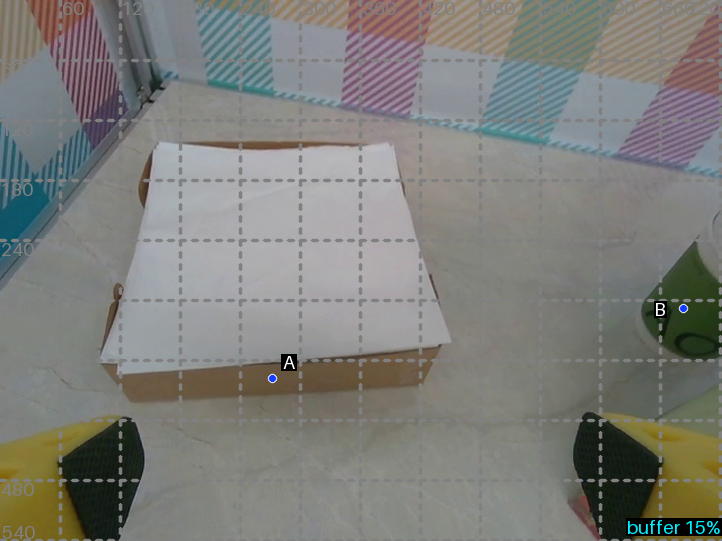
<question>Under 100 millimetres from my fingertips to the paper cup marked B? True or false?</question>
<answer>False.</answer>
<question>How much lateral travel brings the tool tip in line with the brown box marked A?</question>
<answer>Estimate: 52 millimetres left.</answer>
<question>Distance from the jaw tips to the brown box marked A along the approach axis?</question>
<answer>Roughly 155 millimetres ahead of the tips.</answer>
